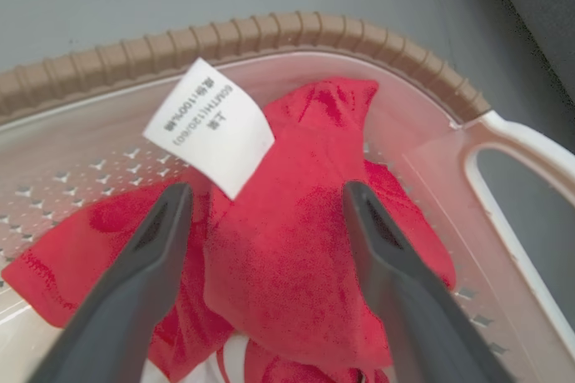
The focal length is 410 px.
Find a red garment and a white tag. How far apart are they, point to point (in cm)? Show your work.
Red garment: pixel (282, 268), depth ≈ 10.6 cm
White tag: pixel (210, 122), depth ≈ 10.1 cm
Gap in the image plane ≈ 4.2 cm
Depth gap = 10.6 - 10.1 = 0.5 cm
Straight-line distance = √(gap in the image plane² + depth gap²) = √(4.2² + 0.5²) = 4.2 cm
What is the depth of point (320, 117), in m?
0.130
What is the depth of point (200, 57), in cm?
11.5
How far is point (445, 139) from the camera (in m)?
0.144
